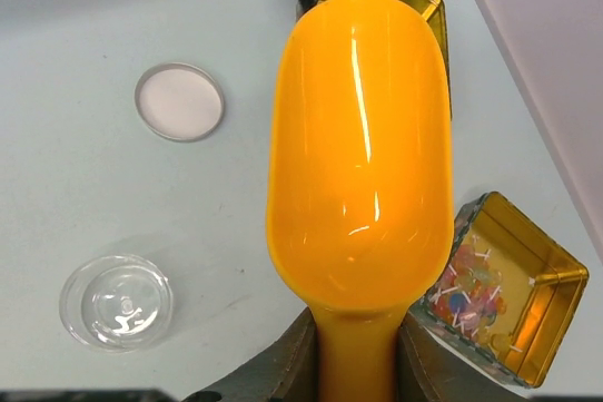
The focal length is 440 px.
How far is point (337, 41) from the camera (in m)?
0.126
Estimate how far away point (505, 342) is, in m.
0.532
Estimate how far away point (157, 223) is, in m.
0.429
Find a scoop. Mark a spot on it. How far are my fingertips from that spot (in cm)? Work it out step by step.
Where the fingertips would meet: at (357, 314), depth ~ 14.9 cm
Scoop: at (359, 202), depth ~ 12.0 cm
Forward = object depth - fingertip depth = 12.0 - 14.9 = -2.9 cm
Right of the fingertips ~ 0.1 cm
Down from the fingertips ~ -3.4 cm
Total distance = sqrt(forward**2 + right**2 + down**2) = sqrt((-2.9)**2 + 0.1**2 + (-3.4)**2) = 4.5 cm
